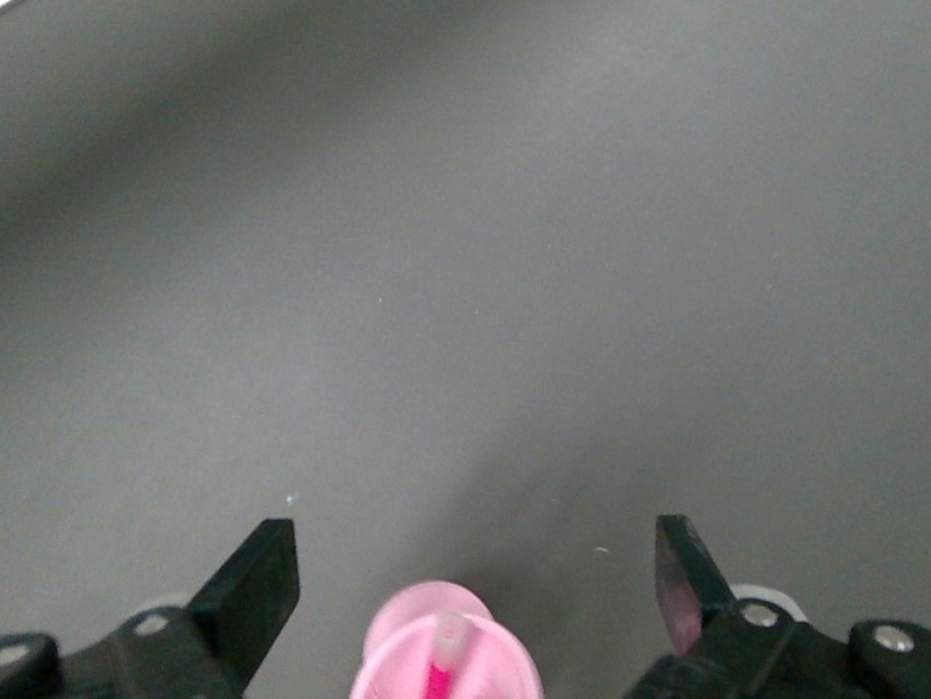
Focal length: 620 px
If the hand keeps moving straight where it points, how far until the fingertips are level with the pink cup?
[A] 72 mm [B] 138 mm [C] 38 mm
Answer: B
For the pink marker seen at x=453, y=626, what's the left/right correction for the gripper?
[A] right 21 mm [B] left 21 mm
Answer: B
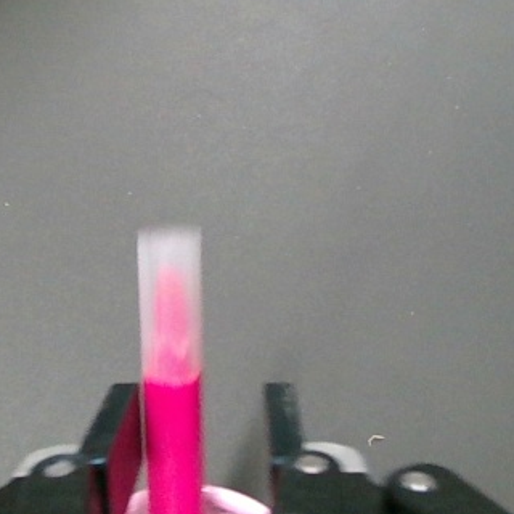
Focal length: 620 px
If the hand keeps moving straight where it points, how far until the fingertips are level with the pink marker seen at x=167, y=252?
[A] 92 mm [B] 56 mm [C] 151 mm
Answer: C
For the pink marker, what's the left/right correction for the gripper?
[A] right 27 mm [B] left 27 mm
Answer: B
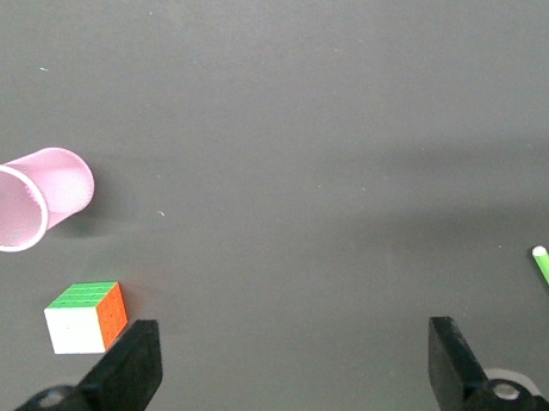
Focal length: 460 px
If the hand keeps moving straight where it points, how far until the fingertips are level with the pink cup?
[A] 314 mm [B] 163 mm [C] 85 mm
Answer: A
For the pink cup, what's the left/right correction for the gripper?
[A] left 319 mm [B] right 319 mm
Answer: A
